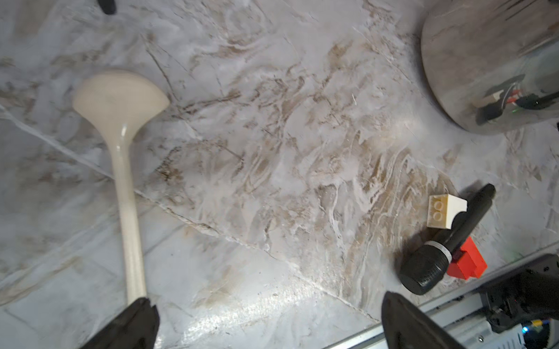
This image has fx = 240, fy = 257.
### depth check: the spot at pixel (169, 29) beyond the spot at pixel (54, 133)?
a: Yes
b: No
a

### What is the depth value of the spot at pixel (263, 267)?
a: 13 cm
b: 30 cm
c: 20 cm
b

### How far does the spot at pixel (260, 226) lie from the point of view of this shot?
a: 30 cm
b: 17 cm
a

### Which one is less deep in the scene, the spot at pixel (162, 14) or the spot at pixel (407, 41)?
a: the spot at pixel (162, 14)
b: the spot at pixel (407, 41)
a

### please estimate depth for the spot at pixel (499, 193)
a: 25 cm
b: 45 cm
b

